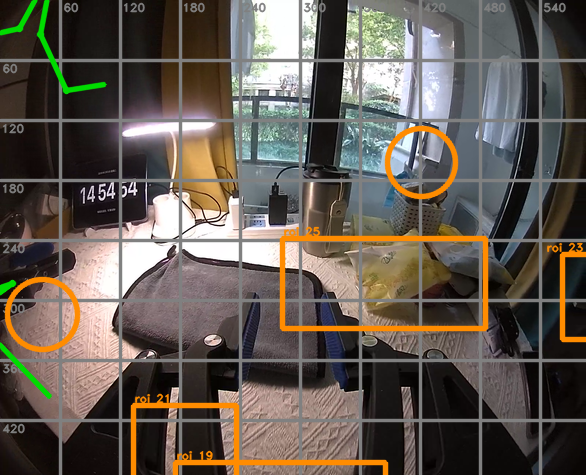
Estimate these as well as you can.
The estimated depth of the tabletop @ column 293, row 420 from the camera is 17.8 cm.
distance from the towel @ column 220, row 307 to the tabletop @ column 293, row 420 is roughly 18.2 cm
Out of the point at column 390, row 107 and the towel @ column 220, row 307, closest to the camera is the towel @ column 220, row 307.
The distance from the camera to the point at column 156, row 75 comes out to 34.0 cm.
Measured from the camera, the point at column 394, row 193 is 47.3 cm away.
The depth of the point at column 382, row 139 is 196.2 cm.
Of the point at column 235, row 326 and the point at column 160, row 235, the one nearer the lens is the point at column 235, row 326.
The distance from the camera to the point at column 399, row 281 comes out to 28.1 cm.
